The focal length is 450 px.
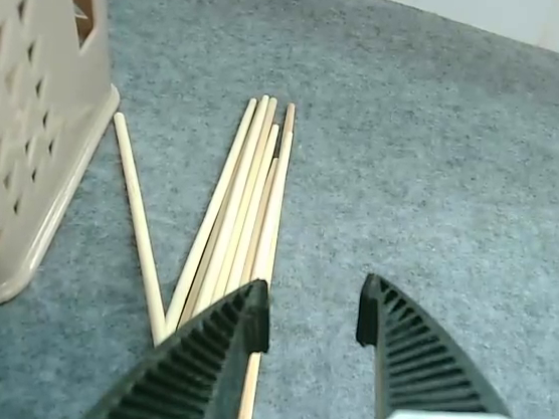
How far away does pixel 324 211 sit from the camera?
228 millimetres

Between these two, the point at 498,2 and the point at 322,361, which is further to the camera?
the point at 498,2

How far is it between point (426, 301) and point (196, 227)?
4.52 inches

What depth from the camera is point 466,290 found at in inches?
8.90

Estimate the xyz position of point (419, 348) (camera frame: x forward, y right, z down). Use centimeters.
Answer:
(9.3, 2.9, 2.9)

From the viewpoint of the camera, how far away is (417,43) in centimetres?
32.9

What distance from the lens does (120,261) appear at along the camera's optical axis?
0.187 m

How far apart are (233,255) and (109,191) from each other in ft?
0.201

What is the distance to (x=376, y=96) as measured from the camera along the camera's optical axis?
0.285m

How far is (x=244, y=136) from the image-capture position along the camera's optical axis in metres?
0.237

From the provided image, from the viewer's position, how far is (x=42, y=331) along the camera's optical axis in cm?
16.8

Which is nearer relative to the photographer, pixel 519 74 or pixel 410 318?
pixel 410 318

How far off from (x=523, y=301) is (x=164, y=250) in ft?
0.598

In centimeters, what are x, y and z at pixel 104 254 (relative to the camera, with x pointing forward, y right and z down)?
(18.7, -7.0, 1.8)

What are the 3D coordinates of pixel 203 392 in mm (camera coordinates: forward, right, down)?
(87, -14, 34)

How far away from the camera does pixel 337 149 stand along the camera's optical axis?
0.253 m

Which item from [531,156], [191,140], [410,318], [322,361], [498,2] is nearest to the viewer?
[410,318]

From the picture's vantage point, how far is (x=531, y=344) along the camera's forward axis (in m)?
0.221

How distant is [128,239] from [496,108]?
0.259 meters

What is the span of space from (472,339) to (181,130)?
6.88 inches

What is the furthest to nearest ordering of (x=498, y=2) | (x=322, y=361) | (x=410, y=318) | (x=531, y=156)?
(x=498, y=2)
(x=531, y=156)
(x=322, y=361)
(x=410, y=318)

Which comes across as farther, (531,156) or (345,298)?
(531,156)
